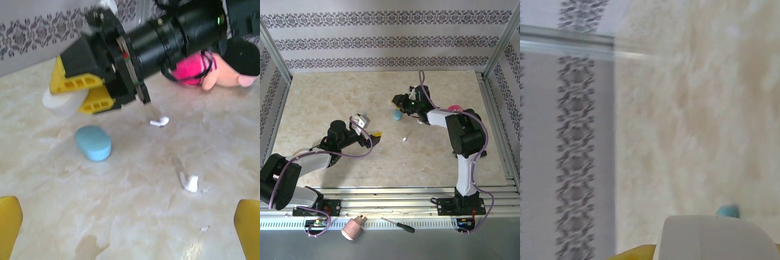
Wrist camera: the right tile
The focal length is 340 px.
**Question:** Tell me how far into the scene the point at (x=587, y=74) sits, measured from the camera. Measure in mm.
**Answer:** 750mm.

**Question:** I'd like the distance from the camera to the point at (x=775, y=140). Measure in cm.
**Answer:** 20.9cm, roughly.

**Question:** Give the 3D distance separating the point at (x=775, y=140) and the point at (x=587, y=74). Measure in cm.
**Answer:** About 59.3cm apart.

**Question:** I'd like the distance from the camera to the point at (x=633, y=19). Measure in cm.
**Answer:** The point at (x=633, y=19) sits about 56.4cm away.

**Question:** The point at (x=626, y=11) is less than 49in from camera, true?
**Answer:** yes

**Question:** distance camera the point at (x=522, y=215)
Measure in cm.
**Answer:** Around 68.4cm.

